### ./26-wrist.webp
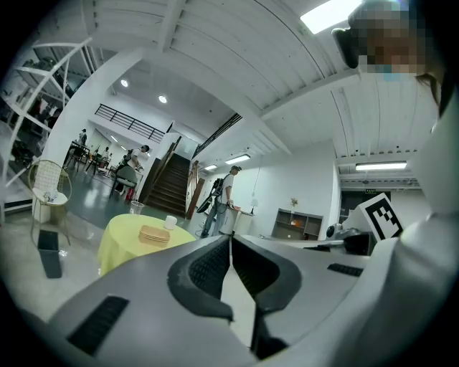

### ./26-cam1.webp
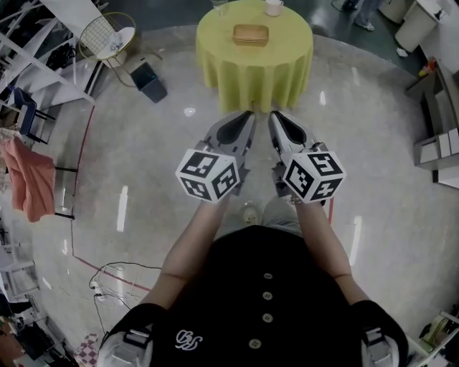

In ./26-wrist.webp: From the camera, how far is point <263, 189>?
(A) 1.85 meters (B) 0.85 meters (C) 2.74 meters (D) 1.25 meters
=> (C)
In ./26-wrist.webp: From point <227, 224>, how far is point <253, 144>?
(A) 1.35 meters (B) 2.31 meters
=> (B)
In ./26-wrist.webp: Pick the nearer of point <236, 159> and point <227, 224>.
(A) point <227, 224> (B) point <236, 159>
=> (A)
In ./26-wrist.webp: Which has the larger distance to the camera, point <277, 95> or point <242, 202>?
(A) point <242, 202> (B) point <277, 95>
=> (A)
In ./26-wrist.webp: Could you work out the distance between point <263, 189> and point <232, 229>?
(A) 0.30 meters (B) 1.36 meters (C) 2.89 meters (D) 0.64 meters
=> (B)
